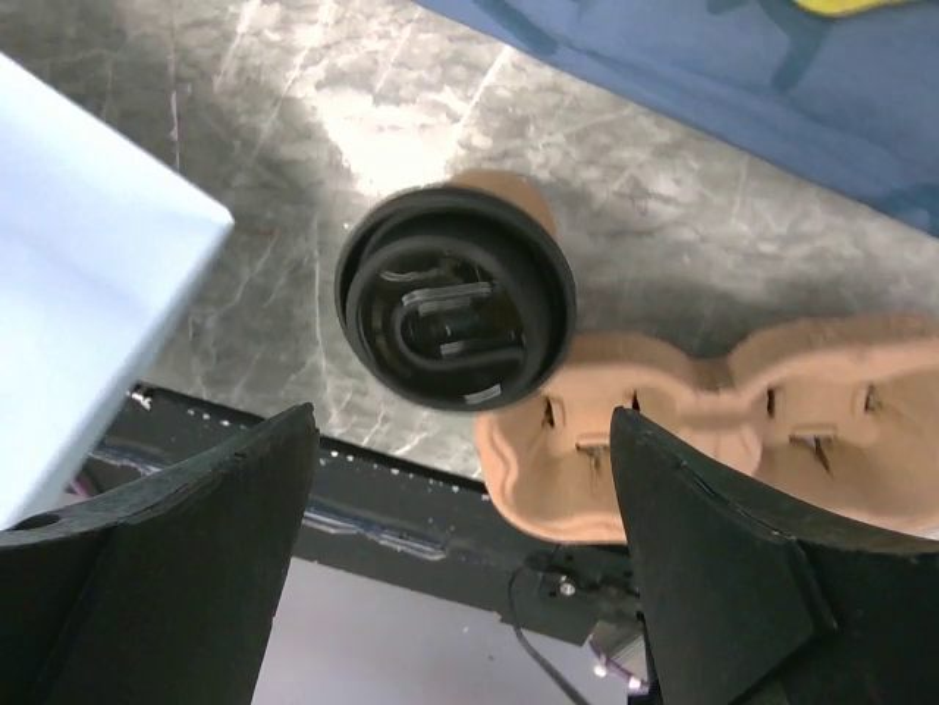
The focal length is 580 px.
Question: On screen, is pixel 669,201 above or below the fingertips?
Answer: In the photo, pixel 669,201 is above the fingertips.

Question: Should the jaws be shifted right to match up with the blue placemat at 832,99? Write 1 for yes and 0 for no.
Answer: 1

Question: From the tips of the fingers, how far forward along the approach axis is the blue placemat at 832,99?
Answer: The remaining forward travel before the fingers are even with the blue placemat at 832,99 is 145 mm.

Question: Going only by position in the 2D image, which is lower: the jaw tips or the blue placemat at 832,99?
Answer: The jaw tips are lower in the 2D image.

